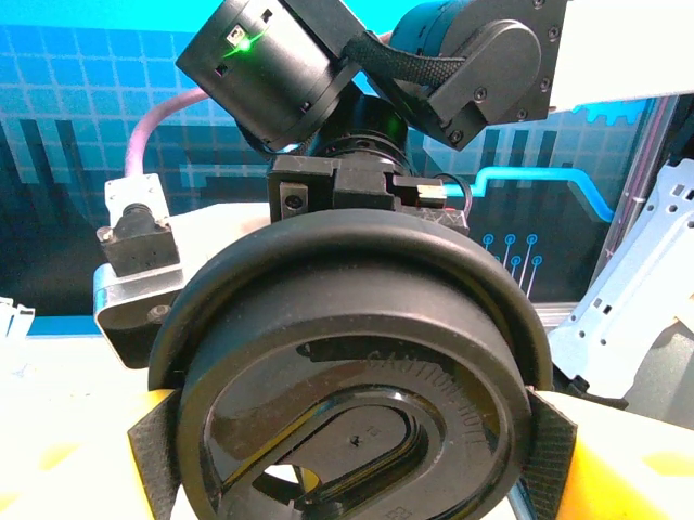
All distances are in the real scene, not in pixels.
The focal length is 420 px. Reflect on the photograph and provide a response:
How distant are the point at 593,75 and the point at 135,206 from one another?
0.226 m

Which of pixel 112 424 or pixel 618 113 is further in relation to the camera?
pixel 618 113

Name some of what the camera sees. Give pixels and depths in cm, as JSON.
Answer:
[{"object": "lid", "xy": [358, 358], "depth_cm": 8.5}]

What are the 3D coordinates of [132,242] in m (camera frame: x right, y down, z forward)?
(-0.075, -0.006, 0.147)

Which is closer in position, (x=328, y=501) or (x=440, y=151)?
(x=328, y=501)

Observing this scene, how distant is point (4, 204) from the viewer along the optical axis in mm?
584

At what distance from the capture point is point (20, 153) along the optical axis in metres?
0.555

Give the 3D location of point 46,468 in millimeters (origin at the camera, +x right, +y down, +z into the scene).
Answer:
(-47, 33, 66)

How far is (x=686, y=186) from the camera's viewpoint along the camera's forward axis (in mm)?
311

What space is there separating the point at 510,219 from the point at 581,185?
4.62 inches

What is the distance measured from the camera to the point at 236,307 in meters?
0.087

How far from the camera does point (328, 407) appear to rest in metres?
0.090

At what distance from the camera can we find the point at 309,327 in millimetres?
77

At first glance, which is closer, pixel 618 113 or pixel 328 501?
pixel 328 501

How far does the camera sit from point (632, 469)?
2.37 inches

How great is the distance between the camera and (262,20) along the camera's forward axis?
170 mm

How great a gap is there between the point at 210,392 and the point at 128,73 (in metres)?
0.565
